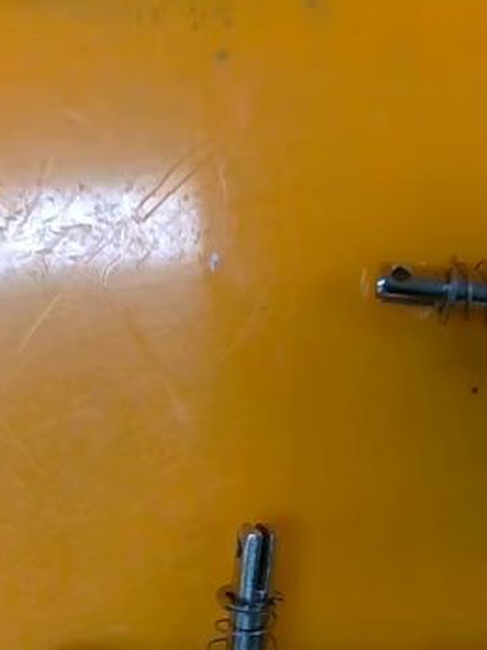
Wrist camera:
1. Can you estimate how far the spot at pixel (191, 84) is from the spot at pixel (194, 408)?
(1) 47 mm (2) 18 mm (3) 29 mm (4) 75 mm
(1) 47 mm
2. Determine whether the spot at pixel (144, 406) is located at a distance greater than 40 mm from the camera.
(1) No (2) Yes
(2) Yes
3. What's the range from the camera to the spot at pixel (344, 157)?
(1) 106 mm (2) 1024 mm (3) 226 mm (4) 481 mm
(1) 106 mm
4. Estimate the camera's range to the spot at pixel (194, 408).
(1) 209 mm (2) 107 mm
(2) 107 mm
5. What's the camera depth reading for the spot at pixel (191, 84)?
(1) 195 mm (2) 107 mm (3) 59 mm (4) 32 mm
(2) 107 mm
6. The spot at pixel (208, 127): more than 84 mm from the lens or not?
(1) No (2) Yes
(2) Yes
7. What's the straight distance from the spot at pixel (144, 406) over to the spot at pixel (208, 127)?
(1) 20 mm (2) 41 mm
(2) 41 mm
